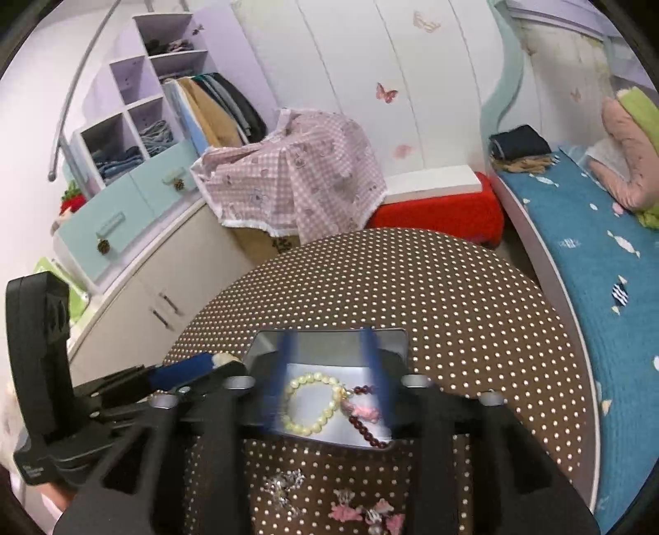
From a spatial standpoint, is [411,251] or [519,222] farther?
[519,222]

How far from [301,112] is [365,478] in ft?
5.043

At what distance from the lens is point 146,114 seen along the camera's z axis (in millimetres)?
832

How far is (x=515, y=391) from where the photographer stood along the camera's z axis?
160mm

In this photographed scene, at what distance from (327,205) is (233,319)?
0.660m

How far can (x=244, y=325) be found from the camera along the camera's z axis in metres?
0.364

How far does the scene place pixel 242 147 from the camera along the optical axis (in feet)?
3.417

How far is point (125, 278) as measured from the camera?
0.665 metres

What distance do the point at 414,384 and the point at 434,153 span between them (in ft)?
5.100

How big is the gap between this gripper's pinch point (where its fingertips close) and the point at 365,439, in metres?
0.123

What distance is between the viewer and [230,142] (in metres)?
1.098

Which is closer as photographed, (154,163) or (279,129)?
(154,163)

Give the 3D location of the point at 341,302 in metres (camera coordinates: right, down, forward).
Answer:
(0.022, 0.037, 0.332)

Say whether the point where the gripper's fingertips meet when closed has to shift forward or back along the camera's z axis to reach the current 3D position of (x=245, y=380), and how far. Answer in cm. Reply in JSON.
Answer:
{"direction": "back", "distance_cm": 5.1}

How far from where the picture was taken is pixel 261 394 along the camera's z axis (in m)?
0.072

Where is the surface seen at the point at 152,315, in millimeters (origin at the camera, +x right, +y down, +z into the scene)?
(-604, 148, 737)

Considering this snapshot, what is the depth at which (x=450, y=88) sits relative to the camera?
98.1 cm

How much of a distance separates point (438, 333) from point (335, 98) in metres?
1.442

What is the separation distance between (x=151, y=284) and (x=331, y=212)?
2.366 ft

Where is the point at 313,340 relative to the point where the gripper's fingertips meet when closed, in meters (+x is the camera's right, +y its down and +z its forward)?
(-0.012, 0.025, 0.099)

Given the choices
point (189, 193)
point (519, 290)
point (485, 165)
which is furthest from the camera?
point (485, 165)

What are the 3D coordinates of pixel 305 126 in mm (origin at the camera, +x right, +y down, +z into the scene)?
(-97, -749, 1138)

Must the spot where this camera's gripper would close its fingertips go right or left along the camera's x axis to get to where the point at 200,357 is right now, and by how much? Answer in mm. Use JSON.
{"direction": "left", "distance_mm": 102}

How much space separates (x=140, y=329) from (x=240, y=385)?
34.12 inches

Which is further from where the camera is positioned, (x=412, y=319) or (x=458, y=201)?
(x=458, y=201)

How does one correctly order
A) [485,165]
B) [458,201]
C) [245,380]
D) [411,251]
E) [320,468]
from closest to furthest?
[245,380] < [320,468] < [411,251] < [458,201] < [485,165]

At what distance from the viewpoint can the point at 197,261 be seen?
0.939 m
